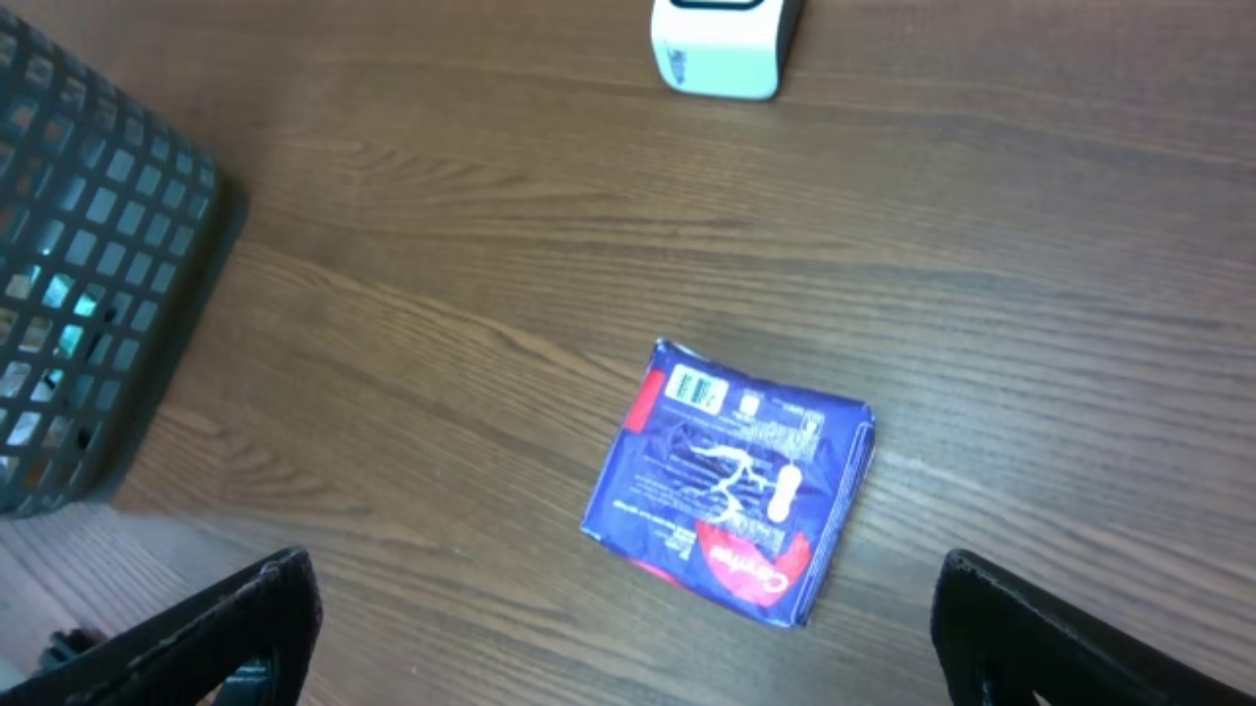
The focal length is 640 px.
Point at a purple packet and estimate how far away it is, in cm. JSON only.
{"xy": [738, 457], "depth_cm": 33.4}
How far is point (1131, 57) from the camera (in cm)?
37.8
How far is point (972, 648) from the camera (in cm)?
8.5
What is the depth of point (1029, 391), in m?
0.350
